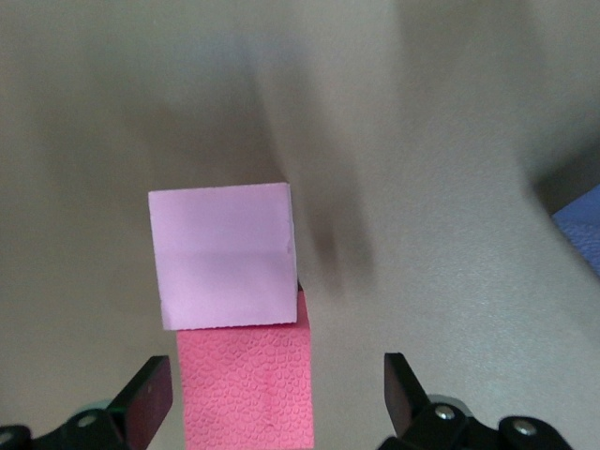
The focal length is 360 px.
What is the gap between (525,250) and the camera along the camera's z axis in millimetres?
196

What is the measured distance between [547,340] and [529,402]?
38 millimetres

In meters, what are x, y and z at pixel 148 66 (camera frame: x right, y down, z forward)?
(-0.091, -0.095, 0.213)

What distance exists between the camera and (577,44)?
182mm

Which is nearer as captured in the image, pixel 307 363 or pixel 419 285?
pixel 307 363

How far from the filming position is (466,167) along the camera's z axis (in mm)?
195

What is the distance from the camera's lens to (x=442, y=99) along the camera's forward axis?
19.3 centimetres

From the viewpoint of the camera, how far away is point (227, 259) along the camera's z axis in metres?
0.158

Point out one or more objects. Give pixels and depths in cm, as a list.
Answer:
- red block (247,384): 16.2 cm
- pink block (225,254): 15.8 cm

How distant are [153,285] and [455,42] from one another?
0.732ft

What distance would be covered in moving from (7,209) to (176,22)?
0.535 ft

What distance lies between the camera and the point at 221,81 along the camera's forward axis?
20.8 cm

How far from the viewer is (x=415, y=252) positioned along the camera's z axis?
20.4cm

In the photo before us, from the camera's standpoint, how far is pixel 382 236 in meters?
0.206

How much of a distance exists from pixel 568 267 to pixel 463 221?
0.061m

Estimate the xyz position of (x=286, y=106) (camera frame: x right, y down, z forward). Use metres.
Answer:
(-0.009, -0.068, 0.205)

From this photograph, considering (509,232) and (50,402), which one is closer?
(509,232)

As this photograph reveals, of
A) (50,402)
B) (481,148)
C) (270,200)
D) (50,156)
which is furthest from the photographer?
(50,402)
